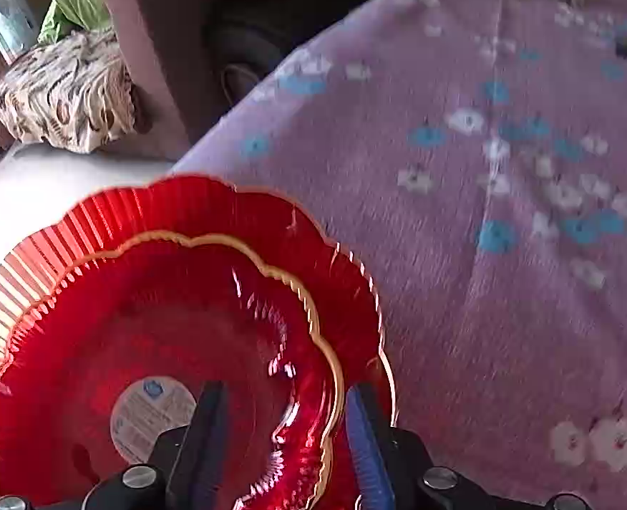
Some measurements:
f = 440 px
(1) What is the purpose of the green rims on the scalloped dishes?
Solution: The rims of the dishes are gold-coloured, not green.
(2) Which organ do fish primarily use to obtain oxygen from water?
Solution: Their gills
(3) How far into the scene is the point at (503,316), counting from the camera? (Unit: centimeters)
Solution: Around 18.1 cm.
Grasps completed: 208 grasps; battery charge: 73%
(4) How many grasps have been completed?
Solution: A total of 208 grasps have been completed.
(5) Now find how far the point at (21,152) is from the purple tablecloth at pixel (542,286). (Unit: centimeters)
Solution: It comes to 259.0 cm.
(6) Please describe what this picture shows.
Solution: Two red, scalloped dishes with gold-coloured rims are nested together beside a purple floral cloth, with the dark fingers of a gripper in front of them.
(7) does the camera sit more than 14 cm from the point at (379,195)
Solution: Yes
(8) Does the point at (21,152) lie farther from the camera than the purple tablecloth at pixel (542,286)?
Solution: Yes
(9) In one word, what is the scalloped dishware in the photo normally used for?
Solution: Serving
